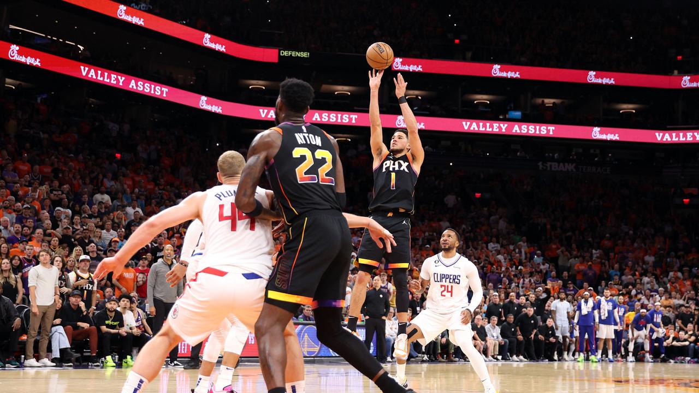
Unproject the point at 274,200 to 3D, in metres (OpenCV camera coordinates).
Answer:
(-0.58, 0.03, 5.69)

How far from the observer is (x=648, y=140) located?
120 ft

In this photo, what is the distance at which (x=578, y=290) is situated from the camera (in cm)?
2712

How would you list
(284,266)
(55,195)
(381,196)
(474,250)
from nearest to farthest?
(284,266)
(381,196)
(55,195)
(474,250)

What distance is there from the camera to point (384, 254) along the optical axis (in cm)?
961

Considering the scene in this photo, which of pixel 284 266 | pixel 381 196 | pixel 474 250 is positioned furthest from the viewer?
pixel 474 250

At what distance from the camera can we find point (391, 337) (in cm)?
1845

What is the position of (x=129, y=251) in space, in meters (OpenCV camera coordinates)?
(-1.55, 0.39, 5.16)

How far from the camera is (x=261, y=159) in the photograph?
532 cm

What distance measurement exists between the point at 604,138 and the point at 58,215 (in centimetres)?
2699

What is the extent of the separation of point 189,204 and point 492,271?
20.4m

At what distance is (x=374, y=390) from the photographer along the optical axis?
9469mm

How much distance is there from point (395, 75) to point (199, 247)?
95.8ft

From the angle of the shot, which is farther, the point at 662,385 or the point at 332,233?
the point at 662,385

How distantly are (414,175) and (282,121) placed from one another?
393 centimetres

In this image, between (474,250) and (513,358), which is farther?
(474,250)

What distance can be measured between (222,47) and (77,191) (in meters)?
13.3

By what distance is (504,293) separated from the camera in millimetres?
22844

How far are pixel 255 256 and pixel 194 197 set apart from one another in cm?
68

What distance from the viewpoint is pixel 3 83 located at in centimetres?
2816

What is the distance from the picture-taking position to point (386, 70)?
35.2 metres

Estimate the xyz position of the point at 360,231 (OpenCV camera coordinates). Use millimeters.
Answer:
(444, 1395, 29141)

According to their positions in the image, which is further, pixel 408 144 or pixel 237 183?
pixel 408 144
